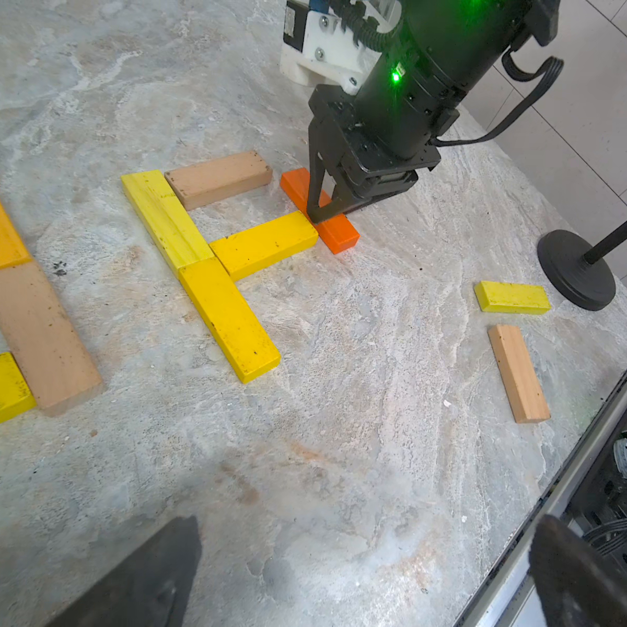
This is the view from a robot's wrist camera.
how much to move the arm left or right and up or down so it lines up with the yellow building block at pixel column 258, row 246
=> 85 mm to the left and 15 mm up.
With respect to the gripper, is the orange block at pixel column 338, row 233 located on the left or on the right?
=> Left.
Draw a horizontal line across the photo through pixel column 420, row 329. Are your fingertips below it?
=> Yes.
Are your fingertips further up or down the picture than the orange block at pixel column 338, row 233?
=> Down.
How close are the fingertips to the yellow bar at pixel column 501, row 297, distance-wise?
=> Approximately 320 mm.
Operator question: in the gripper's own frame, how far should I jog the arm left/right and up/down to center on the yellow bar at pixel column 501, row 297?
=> 145 mm to the right and 51 mm down.
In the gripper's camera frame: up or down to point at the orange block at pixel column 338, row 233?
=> Up.
